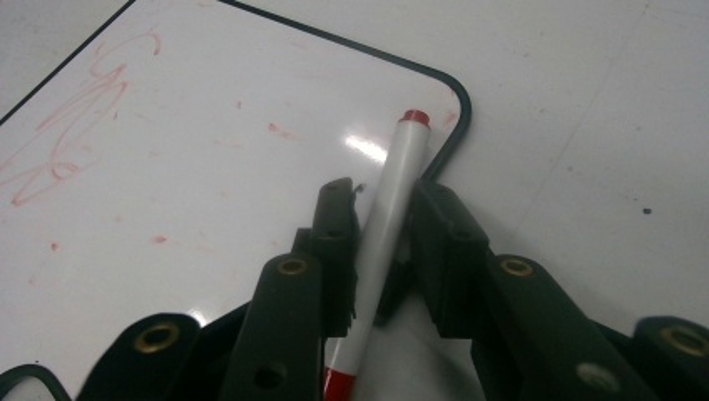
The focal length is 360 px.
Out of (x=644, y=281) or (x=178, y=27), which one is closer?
(x=644, y=281)

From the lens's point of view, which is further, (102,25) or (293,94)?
(102,25)

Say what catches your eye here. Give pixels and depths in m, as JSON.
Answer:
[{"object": "marker", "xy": [380, 243], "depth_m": 0.093}]

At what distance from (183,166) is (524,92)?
0.421ft

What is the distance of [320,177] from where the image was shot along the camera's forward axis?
0.124m

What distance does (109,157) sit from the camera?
15.4 cm

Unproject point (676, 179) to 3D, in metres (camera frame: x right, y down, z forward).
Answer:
(0.090, -0.006, 0.101)

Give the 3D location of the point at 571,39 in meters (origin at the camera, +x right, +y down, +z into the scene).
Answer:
(0.077, -0.057, 0.129)

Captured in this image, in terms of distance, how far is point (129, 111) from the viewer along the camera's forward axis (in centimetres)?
16.4

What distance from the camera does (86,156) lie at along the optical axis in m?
0.158

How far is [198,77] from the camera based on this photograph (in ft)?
0.531

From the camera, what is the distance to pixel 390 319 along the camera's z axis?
0.335 ft

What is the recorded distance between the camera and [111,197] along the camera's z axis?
14.4 centimetres

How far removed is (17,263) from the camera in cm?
14.1

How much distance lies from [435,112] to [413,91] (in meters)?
0.013

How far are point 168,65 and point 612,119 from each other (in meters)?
0.183

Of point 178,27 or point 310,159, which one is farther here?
point 178,27

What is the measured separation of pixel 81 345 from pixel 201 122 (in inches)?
3.54
